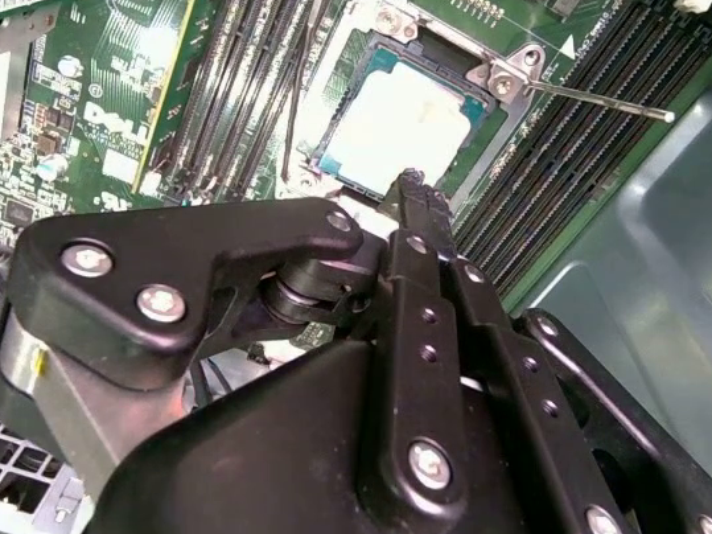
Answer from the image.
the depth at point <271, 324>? 4.2 inches.
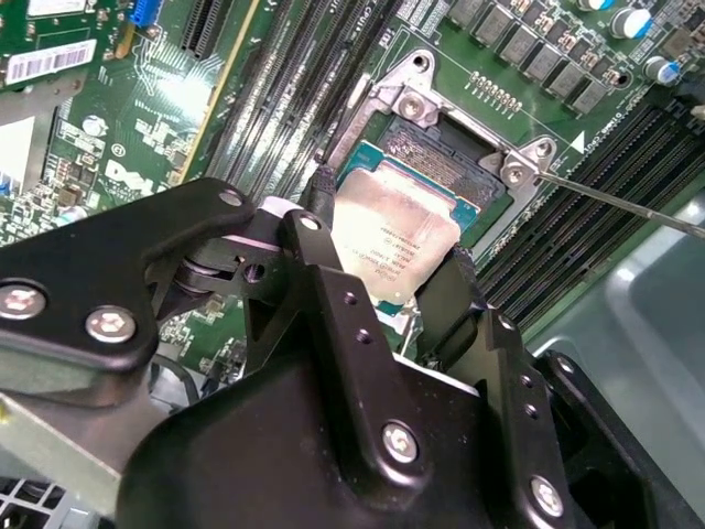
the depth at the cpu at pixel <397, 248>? 5.8 inches.
